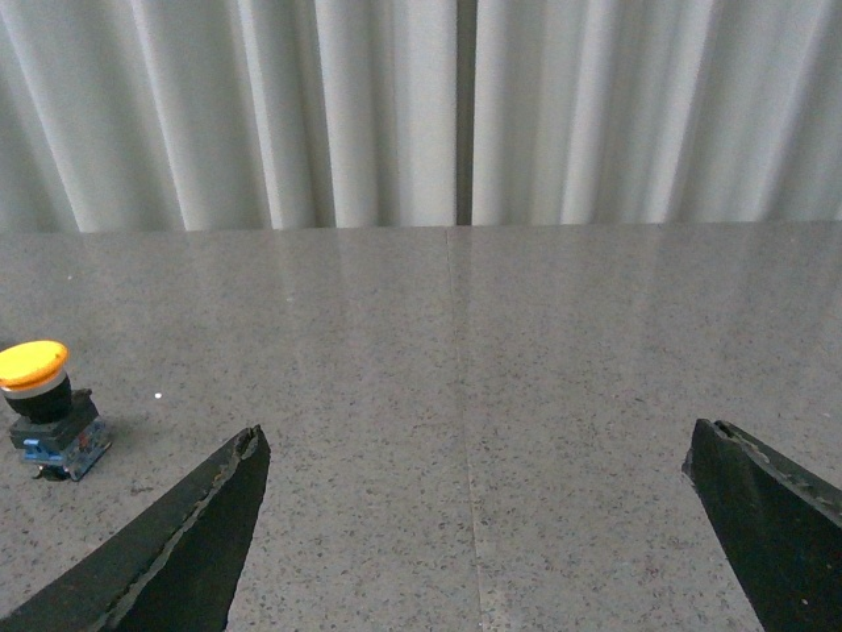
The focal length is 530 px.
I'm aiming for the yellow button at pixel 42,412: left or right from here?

Left!

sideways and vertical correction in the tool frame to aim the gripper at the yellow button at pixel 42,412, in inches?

It's 8.2 inches to the left and 4.3 inches down in the gripper's frame.

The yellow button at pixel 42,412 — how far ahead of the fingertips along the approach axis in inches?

About 5.4 inches, forward only.

